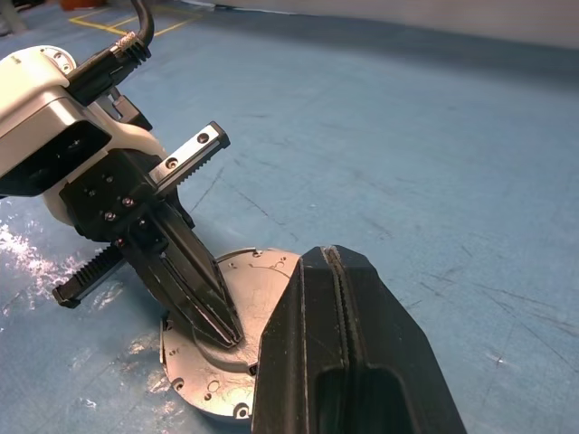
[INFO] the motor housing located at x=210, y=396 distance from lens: 153 millimetres
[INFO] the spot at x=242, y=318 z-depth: 172 millimetres
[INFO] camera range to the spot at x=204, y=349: 158 millimetres
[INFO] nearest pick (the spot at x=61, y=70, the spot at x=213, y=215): the spot at x=61, y=70
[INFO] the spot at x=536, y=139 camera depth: 324 millimetres
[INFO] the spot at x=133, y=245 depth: 165 millimetres
